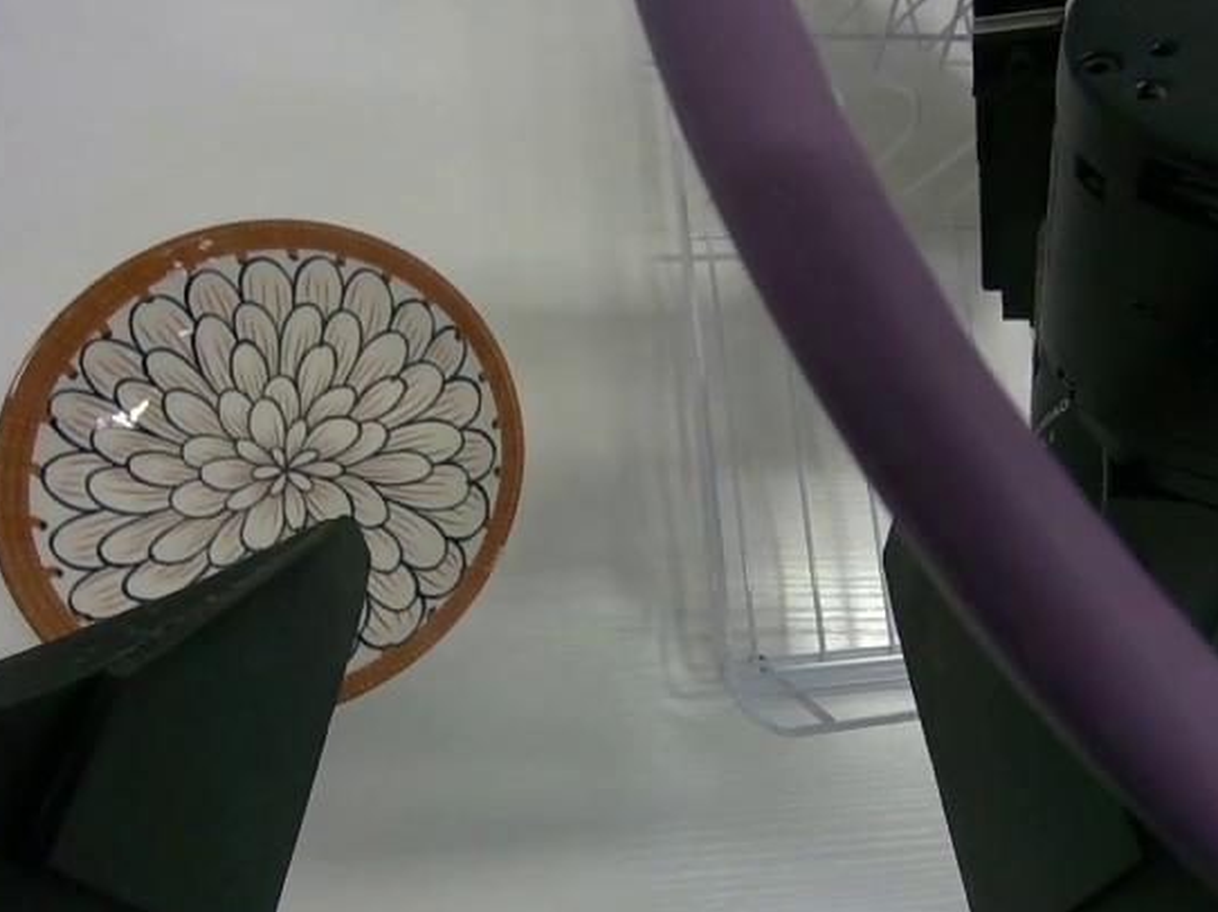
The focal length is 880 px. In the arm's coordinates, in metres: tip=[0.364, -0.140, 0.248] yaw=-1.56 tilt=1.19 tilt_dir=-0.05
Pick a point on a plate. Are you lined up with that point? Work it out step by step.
Plate: at (264, 378)
Spot straight below the gripper: (567, 647)
Offset right in the image ≈ -0.134 m
Offset up in the image ≈ 0.112 m
Image right, in the arm's axes = (cos(yaw), sin(yaw)) = (cos(-1.56), sin(-1.56)) = (0.011, -1.000)
Image up, in the arm's axes = (-sin(yaw), cos(yaw)) = (1.000, 0.011)
Move = offset right × image right + offset up × image up = -0.134 × (0.011, -1.000) + 0.112 × (1.000, 0.011) = (0.111, 0.135) m
Goal = tip + move = (0.364, -0.140) + (0.111, 0.135) = (0.475, -0.005) m
Distance to move = √(0.111² + 0.135²) = 0.175 m
Lined up (within 0.02 m)? 0.175 ≥ 0.02, so no
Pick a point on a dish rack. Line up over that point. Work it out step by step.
Dish rack: at (803, 630)
Spot straight below the gripper: (567, 647)
Offset right in the image ≈ 0.102 m
Offset up in the image ≈ 0.006 m
Image right, in the arm's axes = (cos(yaw), sin(yaw)) = (cos(-1.56), sin(-1.56)) = (0.011, -1.000)
Image up, in the arm's axes = (-sin(yaw), cos(yaw)) = (1.000, 0.011)
Move = offset right × image right + offset up × image up = 0.102 × (0.011, -1.000) + 0.006 × (1.000, 0.011) = (0.007, -0.102) m
Goal = tip + move = (0.364, -0.140) + (0.007, -0.102) = (0.371, -0.242) m
Distance to move = √(0.007² + (-0.102)²) = 0.102 m
Lined up before the move (within 0.02 m)? 0.102 ≥ 0.02, so no
